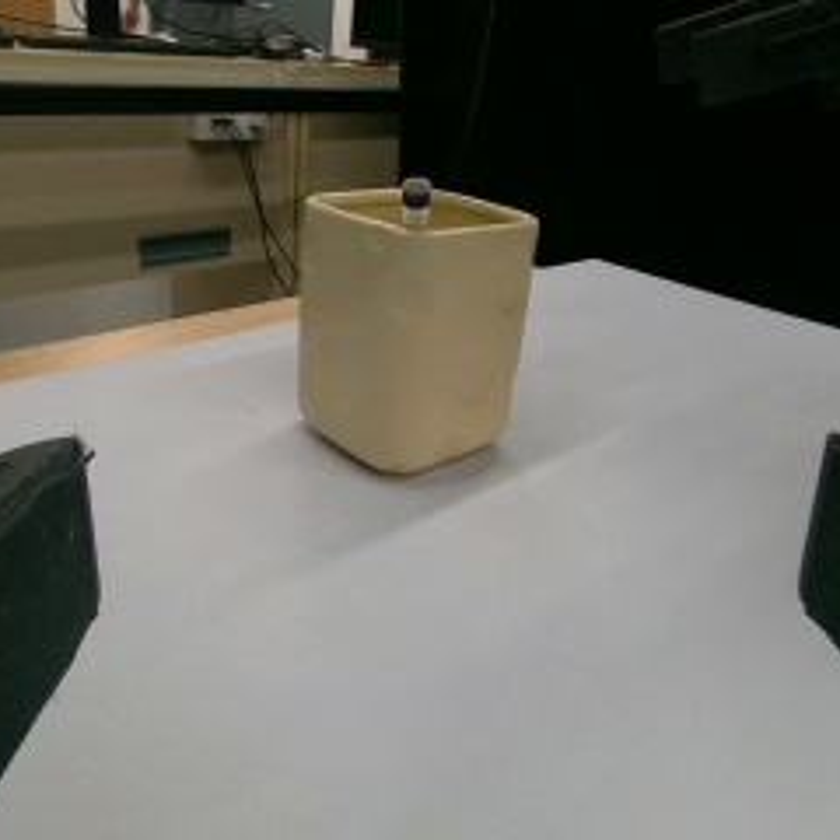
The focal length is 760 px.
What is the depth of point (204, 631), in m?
0.241
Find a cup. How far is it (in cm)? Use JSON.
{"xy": [418, 330], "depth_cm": 29.6}
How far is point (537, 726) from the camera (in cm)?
21.5
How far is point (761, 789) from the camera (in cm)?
20.0
